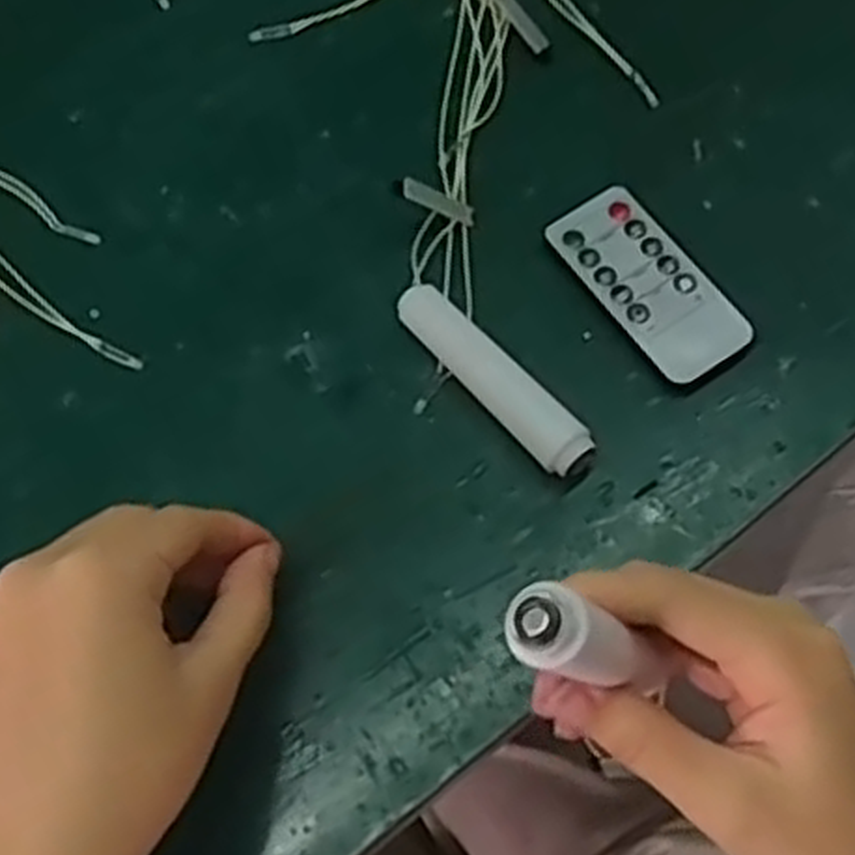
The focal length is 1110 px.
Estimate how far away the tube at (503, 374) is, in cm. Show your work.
Edges: (406, 289), (581, 464)
Physical size across the view ≈ 8.8 cm
Size in pixels = √((581 - 406)² + (464 - 289)²) = 247 px
Distance = focal length × physical size / size in pixels = 1110 × 8.8 / 247 = 39.5 cm
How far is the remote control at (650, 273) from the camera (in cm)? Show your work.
Edges: (578, 205), (720, 365)
Physical size across the view ≈ 7.9 cm
Size in pixels = √((720 - 578)² + (365 - 205)²) = 214 px
Distance = focal length × physical size / size in pixels = 1110 × 7.9 / 214 = 41.0 cm
